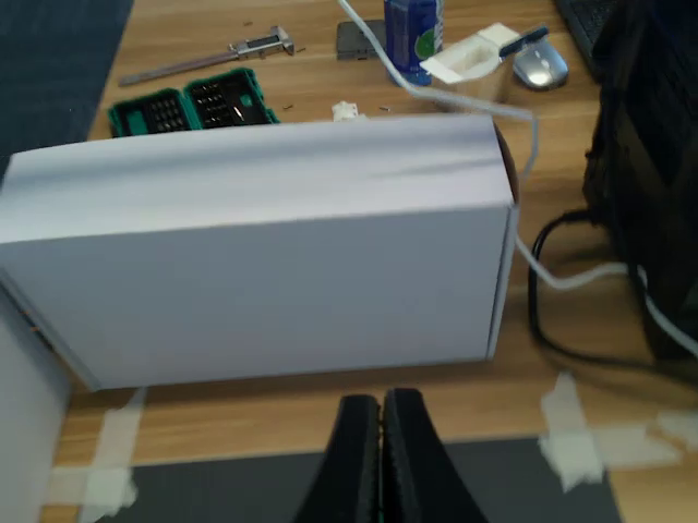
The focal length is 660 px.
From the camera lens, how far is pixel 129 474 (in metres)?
0.538

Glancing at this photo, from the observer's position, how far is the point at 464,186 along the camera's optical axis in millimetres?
445

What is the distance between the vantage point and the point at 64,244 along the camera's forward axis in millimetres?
444

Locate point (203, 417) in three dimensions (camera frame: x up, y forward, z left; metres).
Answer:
(-0.134, 0.567, 0.124)

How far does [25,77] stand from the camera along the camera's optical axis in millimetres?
2464

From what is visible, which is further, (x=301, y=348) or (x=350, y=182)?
(x=301, y=348)

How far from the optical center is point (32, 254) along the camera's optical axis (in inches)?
17.74

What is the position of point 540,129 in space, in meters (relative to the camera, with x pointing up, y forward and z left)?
(0.155, 0.784, -0.225)

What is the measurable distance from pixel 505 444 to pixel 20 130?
2.201 metres

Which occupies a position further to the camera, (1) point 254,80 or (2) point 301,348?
(1) point 254,80

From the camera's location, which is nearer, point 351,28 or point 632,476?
point 632,476

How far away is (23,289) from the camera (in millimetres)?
480

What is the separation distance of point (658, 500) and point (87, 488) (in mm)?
437

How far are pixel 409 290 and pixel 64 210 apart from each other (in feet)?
0.820

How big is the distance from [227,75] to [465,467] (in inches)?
21.48

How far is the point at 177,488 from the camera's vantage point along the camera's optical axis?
0.525m

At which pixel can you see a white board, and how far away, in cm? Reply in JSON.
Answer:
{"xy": [262, 250], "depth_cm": 45.6}

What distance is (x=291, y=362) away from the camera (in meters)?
0.573
